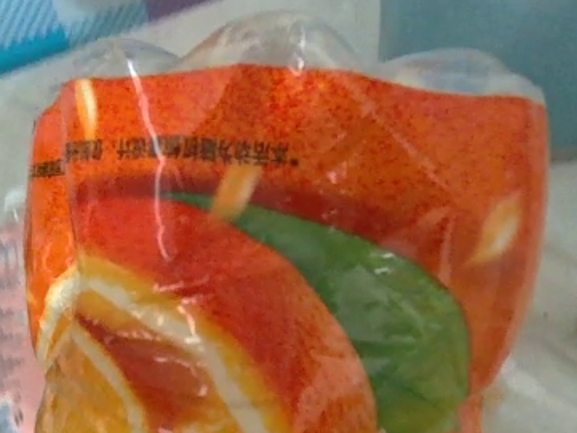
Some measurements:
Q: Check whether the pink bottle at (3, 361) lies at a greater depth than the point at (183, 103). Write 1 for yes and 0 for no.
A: 1
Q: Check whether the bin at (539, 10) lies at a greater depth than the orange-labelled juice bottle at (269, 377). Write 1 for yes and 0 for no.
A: 1
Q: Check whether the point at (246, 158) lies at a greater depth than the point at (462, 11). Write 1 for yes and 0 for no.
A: 0
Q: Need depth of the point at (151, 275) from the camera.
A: 6.0 centimeters
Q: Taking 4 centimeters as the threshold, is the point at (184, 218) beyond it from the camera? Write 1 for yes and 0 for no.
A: 1
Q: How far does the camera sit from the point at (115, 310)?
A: 6.0 centimeters
